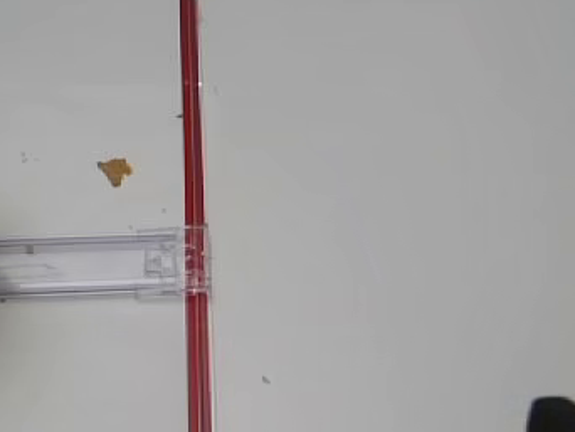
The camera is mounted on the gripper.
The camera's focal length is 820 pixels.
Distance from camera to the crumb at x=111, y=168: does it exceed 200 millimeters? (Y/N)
Y
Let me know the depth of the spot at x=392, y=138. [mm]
468
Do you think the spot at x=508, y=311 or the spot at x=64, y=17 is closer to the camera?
spot at x=508, y=311
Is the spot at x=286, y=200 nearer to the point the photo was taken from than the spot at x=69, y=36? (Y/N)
Y
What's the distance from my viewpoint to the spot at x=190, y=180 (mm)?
441
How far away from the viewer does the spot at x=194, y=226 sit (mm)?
421
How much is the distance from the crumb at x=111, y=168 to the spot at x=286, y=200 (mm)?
97
